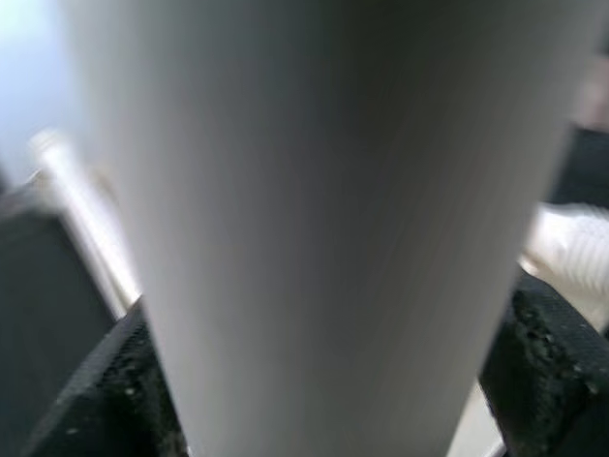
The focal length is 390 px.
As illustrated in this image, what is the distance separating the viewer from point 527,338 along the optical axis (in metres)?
0.065

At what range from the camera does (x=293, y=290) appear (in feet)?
0.182

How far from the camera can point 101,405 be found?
0.191 ft

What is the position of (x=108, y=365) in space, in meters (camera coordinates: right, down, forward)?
(-0.031, 0.022, 0.062)

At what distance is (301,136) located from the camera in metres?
0.050

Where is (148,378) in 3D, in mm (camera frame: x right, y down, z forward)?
(-25, 24, 64)

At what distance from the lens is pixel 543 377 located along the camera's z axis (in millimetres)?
61

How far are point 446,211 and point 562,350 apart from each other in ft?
0.103

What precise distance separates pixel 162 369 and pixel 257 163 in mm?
40

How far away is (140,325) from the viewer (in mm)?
69

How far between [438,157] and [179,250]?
0.038 meters

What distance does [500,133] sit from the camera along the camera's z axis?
0.162ft

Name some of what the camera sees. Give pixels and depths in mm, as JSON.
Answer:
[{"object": "leg", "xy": [305, 219], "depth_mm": 52}]

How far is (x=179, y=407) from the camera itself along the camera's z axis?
0.221 ft

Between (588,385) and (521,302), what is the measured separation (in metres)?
0.016
